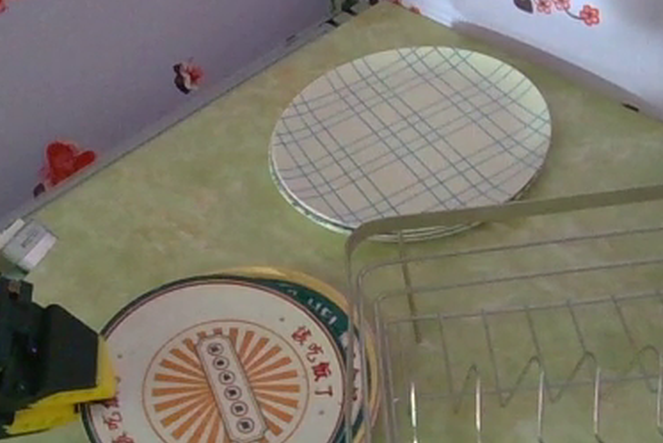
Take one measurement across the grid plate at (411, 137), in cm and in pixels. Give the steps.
Physical span ~ 25.5 cm
Edge pixels: (269, 159), (545, 108)
Span in pixels = sqrt((545 - 269)**2 + (159 - 108)**2) = 281 px
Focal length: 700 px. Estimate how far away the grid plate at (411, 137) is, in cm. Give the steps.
Depth = focal length * physical span / span in pixels = 700 * 25.5 / 281 = 63.5 cm
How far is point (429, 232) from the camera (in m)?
0.558
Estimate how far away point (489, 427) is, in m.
0.454
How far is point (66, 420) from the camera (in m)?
0.453
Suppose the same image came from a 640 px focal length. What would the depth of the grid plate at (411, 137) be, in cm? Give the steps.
Depth = focal length * physical span / span in pixels = 640 * 25.5 / 281 = 58.1 cm
